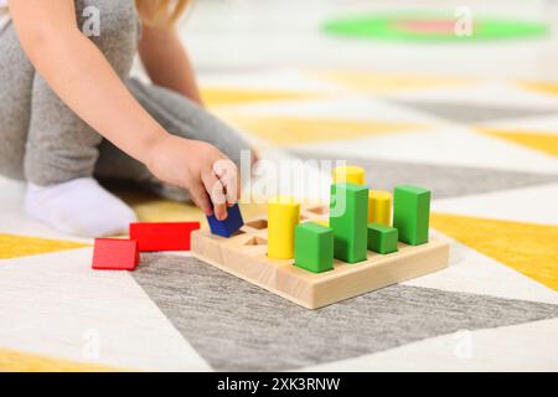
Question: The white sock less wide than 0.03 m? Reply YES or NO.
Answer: NO

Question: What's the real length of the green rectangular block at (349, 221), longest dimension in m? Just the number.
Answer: 0.08

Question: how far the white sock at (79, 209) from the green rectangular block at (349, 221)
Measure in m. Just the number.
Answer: 0.33

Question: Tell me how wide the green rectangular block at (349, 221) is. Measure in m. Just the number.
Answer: 0.04

